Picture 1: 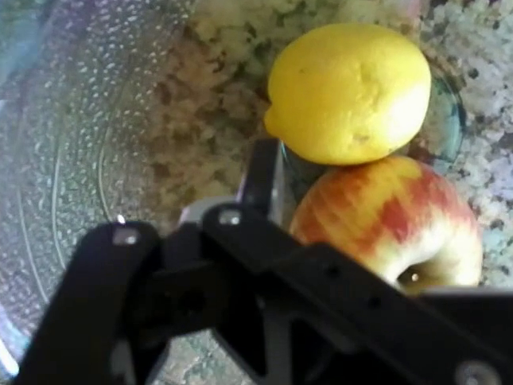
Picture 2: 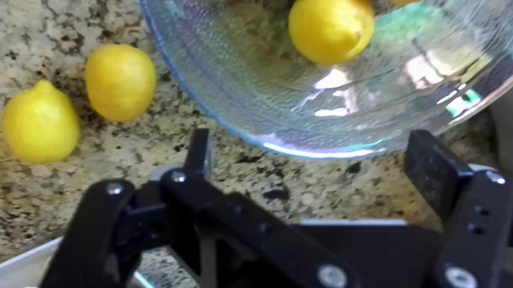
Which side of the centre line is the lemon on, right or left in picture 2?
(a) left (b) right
a
